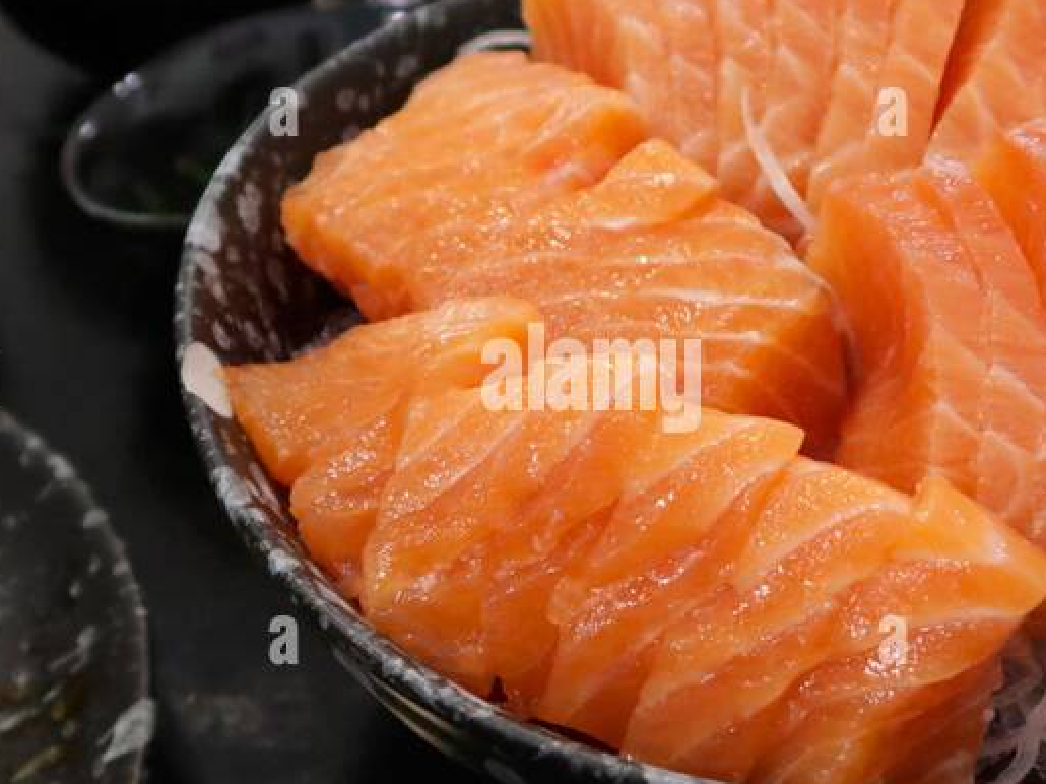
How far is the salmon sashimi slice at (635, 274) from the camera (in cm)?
27.1
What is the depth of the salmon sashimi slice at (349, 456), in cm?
26.1
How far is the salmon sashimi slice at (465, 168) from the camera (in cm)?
29.2
